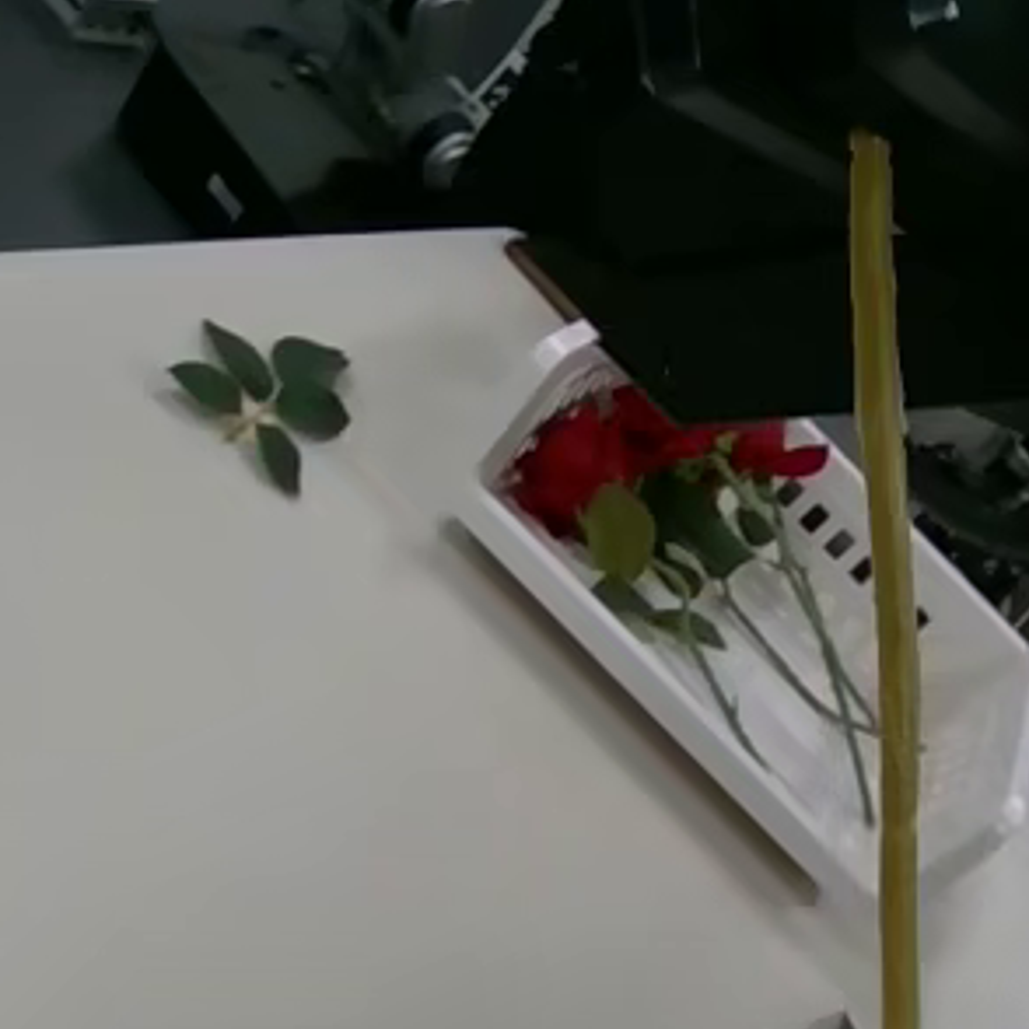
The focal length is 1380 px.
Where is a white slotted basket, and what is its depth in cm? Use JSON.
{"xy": [981, 701], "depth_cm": 91.5}
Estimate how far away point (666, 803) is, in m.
0.76
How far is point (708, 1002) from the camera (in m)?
0.67
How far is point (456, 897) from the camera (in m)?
0.61
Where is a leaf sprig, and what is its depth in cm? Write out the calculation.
Position in the image: (253, 397)
Endpoints: (204, 341), (333, 438)
Size in pixels = sqrt((333 - 204)^2 + (438 - 341)^2) = 161 px
Physical size ≈ 8.6 cm
Distance from the camera = focal length * physical size / size in pixels = 1380 * 8.6 / 161 = 73.7 cm
